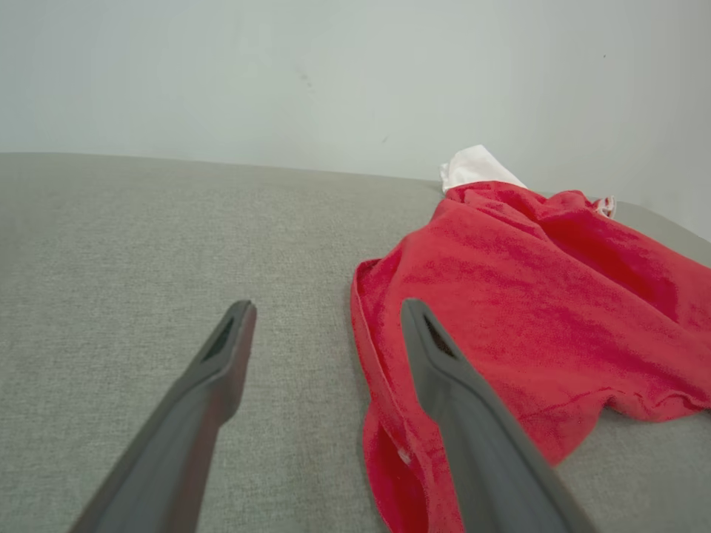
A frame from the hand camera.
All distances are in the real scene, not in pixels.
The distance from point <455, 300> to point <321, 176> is 23.4cm.
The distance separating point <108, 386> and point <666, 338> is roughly 31.5cm.
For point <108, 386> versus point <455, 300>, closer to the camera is point <108, 386>.
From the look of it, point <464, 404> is 7.3cm from the camera.
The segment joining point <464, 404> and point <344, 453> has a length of 10.7cm.
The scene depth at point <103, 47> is 45.3cm.
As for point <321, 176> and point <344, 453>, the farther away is point <321, 176>.
